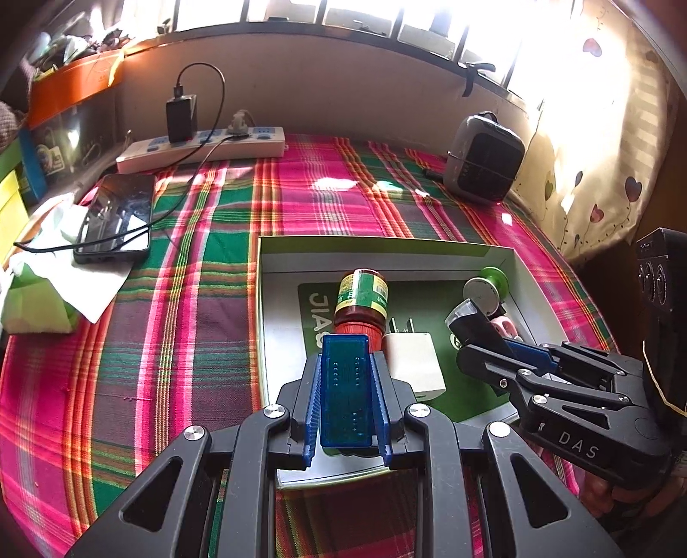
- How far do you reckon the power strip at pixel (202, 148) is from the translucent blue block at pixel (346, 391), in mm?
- 343 mm
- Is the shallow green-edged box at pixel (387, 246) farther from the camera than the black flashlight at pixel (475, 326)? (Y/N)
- Y.
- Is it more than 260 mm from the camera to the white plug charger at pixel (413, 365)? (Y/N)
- N.
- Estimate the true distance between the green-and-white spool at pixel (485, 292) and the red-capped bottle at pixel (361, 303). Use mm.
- My estimate is 111 mm.
